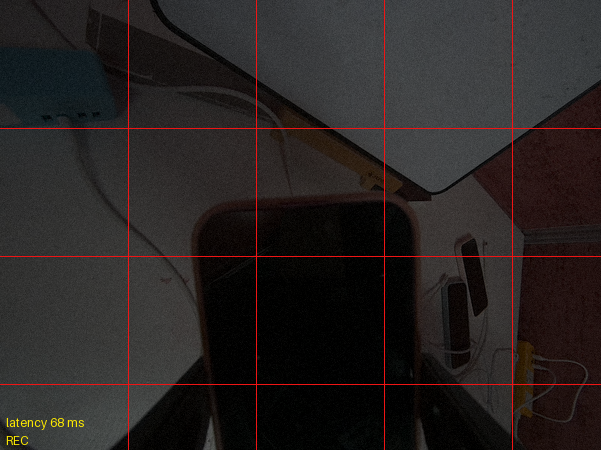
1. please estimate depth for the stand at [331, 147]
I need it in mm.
298 mm
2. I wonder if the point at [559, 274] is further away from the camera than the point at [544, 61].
yes
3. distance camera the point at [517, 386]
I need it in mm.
589 mm
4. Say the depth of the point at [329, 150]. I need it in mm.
302 mm
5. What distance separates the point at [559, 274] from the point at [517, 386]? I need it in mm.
310 mm
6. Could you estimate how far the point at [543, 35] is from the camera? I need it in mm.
226 mm
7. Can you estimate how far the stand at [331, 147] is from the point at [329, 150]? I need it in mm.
6 mm
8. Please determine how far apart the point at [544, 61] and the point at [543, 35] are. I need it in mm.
29 mm
